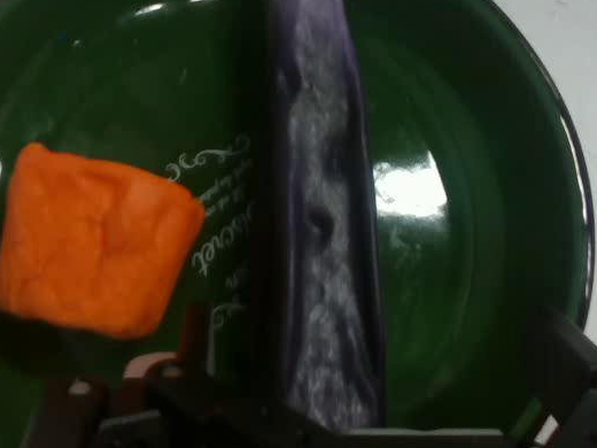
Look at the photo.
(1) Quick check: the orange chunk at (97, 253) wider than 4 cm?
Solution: yep
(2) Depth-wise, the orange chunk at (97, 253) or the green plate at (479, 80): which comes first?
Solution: orange chunk
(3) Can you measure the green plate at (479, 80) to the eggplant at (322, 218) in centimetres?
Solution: 9.2
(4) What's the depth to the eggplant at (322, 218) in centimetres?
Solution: 20.6
